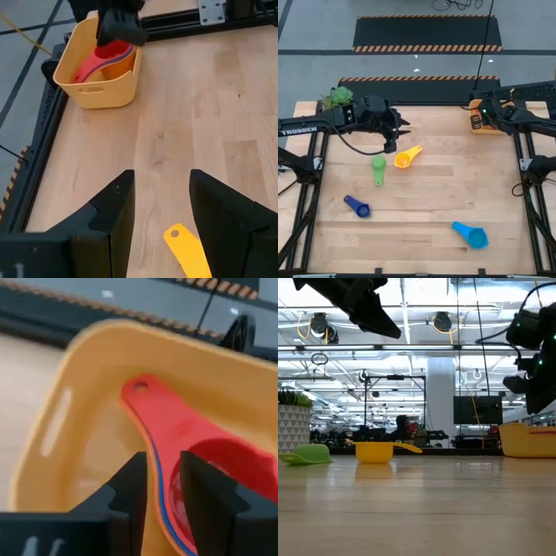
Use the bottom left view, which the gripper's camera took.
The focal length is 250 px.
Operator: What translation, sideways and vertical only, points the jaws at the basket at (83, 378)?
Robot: 4.9 cm left / 2.1 cm up
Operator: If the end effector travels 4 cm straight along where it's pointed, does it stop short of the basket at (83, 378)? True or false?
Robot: true
